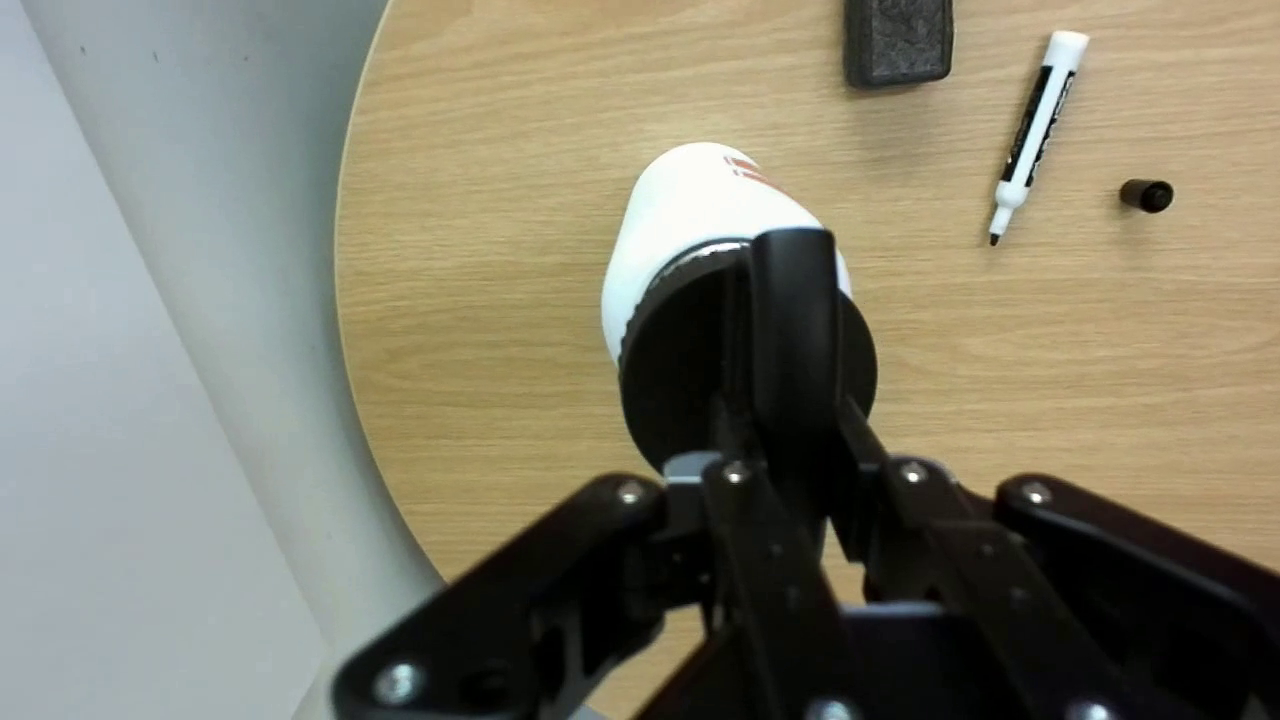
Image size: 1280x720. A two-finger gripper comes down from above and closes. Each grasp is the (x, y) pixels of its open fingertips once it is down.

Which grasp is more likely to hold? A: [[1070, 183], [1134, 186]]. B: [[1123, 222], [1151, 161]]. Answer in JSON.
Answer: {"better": "B", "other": "finger_hits_object"}

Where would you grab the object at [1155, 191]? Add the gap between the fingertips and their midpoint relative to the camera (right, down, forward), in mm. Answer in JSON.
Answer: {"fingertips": [[1131, 218], [1146, 166]], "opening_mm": 31, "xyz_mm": [290, -100, 432]}

